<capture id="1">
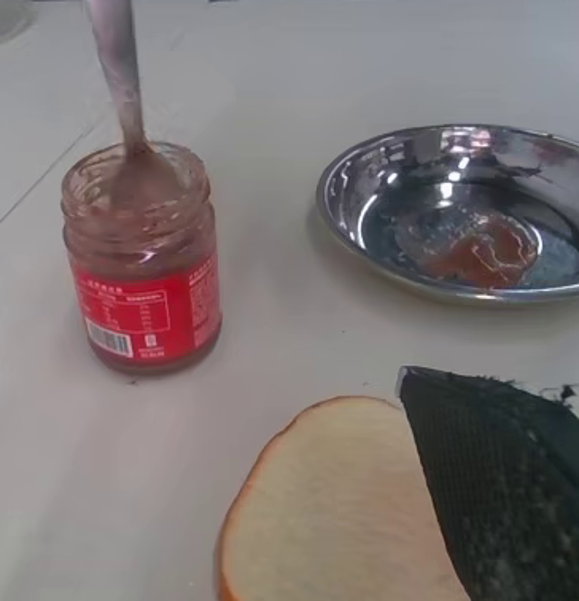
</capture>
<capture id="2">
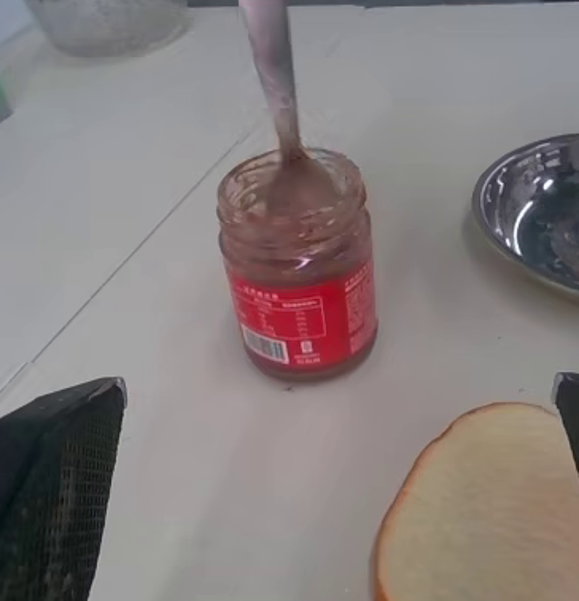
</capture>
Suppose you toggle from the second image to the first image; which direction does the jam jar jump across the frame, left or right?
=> left
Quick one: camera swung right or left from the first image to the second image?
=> left
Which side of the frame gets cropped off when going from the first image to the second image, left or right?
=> right
